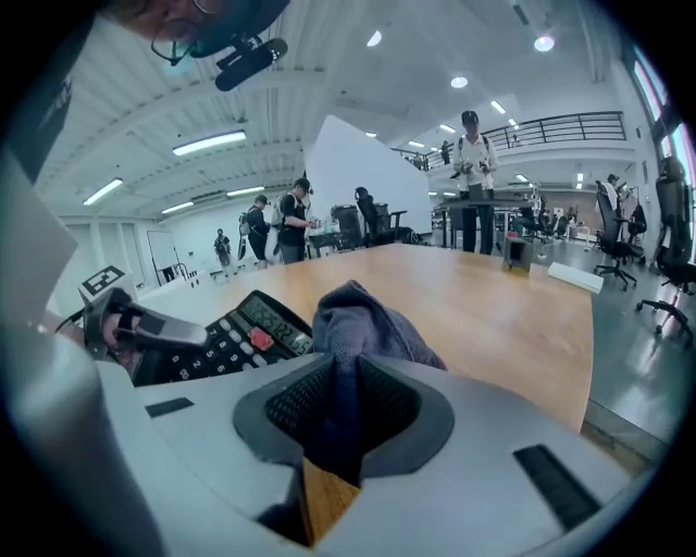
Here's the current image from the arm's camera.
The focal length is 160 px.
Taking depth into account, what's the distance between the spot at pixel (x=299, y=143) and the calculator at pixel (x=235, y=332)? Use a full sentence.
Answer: The vector from the spot at pixel (x=299, y=143) to the calculator at pixel (x=235, y=332) has a length of 4.06 m.
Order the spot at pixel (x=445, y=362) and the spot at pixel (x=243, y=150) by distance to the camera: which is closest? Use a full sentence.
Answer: Looking at the spot at pixel (x=445, y=362) and the spot at pixel (x=243, y=150), the camera sits closer to the spot at pixel (x=445, y=362).
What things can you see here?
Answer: A cloth, a calculator, a gripper, a table, office chairs and people
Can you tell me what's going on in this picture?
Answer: A gripper is holding a dark cloth over a wooden table in a large, bright room where several people are standing in the background.
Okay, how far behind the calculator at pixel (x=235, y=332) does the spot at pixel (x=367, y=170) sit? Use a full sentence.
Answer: The camera's distance to the spot at pixel (x=367, y=170) is greater than its distance to the calculator at pixel (x=235, y=332) by 3.48 m.
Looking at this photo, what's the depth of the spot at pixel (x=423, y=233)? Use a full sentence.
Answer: In camera coordinates, the spot at pixel (x=423, y=233) has a depth of 4.91 m.
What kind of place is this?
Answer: A large indoor workspace with white walls
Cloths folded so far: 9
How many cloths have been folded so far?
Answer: 9 cloths
